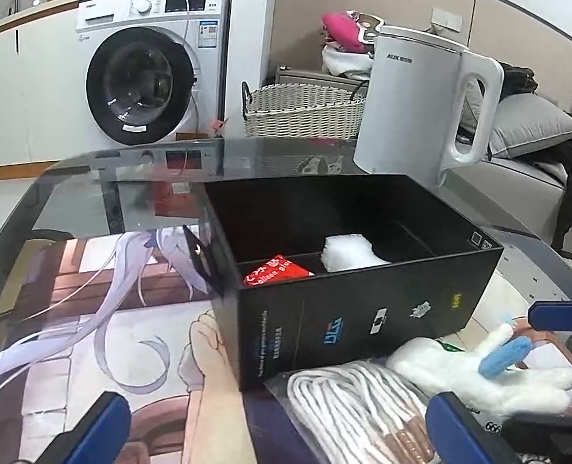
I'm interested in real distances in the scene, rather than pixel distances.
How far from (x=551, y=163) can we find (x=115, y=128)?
1824 mm

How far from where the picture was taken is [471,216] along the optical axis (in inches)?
17.93

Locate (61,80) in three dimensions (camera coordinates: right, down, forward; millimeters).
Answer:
(-988, -736, 1252)

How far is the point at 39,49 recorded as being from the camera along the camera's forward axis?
3.815 feet

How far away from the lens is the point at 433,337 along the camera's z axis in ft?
0.736

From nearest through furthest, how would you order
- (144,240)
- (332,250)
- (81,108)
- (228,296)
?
(228,296)
(332,250)
(144,240)
(81,108)

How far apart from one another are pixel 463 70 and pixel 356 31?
1.191 metres

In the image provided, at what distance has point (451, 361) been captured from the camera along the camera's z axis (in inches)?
6.28

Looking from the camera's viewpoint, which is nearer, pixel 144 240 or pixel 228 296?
pixel 228 296

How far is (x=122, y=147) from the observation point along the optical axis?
1.353m

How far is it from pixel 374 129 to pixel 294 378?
1.332ft

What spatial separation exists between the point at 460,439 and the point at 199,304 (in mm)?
195

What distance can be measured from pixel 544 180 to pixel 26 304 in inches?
62.79

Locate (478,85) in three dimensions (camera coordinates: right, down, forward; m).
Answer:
(0.763, -0.624, 1.190)

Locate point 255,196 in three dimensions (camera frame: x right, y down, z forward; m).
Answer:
(-0.022, -0.026, 0.257)

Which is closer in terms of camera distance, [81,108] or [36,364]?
[36,364]

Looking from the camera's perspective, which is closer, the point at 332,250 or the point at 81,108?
the point at 332,250

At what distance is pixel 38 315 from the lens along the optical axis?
208mm

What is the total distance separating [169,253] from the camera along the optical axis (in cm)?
28.7

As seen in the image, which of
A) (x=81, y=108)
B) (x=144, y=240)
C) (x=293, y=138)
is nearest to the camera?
(x=144, y=240)

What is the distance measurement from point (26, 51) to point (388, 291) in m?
1.839

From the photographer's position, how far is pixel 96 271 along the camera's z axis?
257 mm

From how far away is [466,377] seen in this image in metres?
0.142
